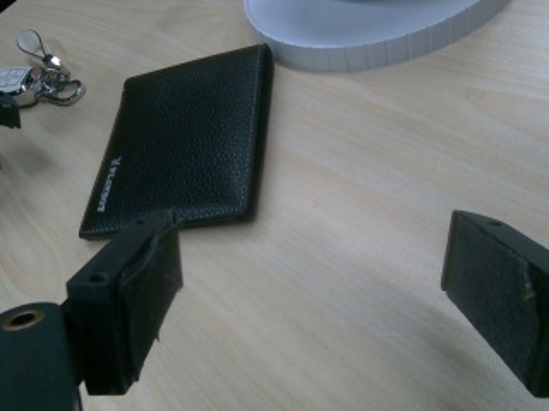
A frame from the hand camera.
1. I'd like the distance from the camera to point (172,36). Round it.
The distance from the camera to point (172,36) is 28 cm.
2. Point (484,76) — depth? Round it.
The depth of point (484,76) is 17 cm.
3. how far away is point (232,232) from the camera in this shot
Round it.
The estimated depth of point (232,232) from the camera is 18 cm.
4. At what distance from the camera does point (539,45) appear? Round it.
Point (539,45) sits 17 cm from the camera.
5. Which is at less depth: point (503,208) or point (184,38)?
Between point (503,208) and point (184,38), the one closer to the camera is point (503,208).
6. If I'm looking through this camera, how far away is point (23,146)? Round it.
The distance between the lens and point (23,146) is 27 cm.
